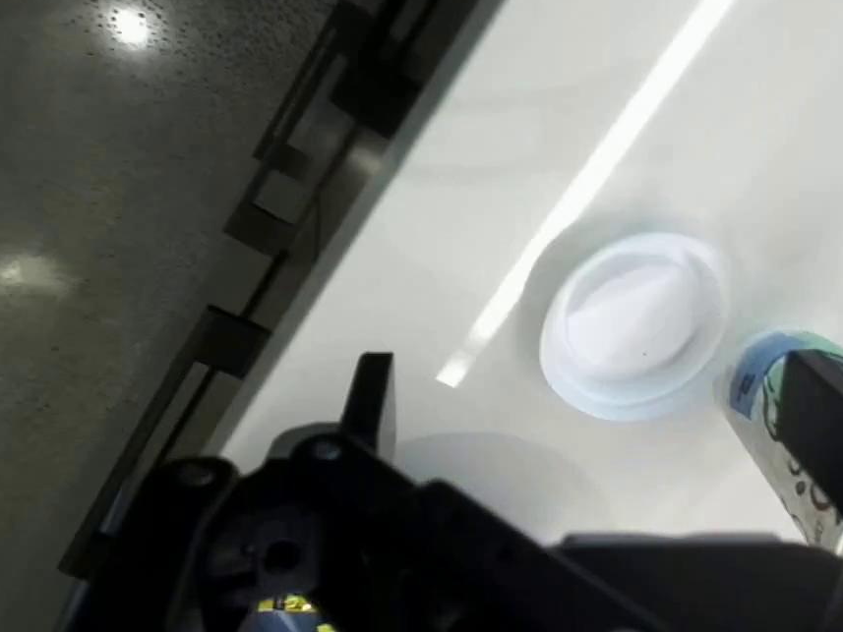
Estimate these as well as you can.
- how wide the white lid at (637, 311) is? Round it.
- 10 cm, roughly.
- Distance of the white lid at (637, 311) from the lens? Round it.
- Its depth is about 34 cm.
